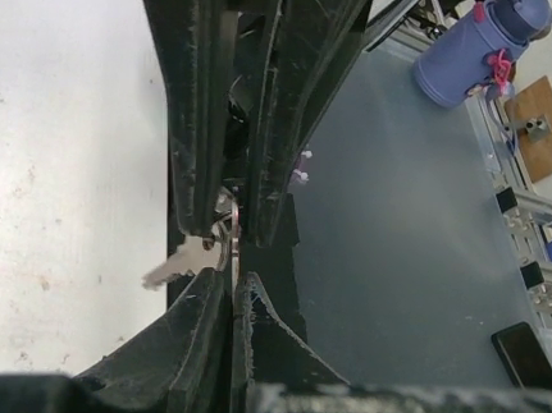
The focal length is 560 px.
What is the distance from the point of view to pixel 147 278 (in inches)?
17.02

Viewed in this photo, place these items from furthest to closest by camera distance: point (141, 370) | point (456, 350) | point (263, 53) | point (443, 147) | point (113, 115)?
point (443, 147) → point (456, 350) → point (113, 115) → point (263, 53) → point (141, 370)

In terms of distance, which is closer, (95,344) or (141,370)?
(141,370)

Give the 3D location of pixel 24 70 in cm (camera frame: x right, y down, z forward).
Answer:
(-22.4, -12.1, 48.5)

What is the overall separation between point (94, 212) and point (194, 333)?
0.385m

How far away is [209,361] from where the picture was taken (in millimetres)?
98

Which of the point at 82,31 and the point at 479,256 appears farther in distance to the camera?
the point at 479,256

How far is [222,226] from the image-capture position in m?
0.150

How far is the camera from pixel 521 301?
2.411ft

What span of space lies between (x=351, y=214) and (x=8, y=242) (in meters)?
0.366

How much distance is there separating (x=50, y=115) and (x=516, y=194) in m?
0.641

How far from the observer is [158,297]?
45.2 centimetres

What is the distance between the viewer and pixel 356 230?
62.4 cm

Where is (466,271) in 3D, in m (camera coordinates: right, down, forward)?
(0.237, 0.082, 0.700)

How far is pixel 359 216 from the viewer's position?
0.637 metres

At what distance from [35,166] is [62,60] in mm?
124

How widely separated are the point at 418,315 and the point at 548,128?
7.177 ft

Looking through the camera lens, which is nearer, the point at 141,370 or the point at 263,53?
the point at 141,370

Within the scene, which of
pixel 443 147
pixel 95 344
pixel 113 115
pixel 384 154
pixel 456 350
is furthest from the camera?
pixel 443 147

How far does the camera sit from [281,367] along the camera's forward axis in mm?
82

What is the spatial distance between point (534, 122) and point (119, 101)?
239.6cm

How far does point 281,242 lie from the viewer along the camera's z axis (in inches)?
21.76

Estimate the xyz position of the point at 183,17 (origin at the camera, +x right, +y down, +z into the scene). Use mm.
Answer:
(-21, -42, 124)
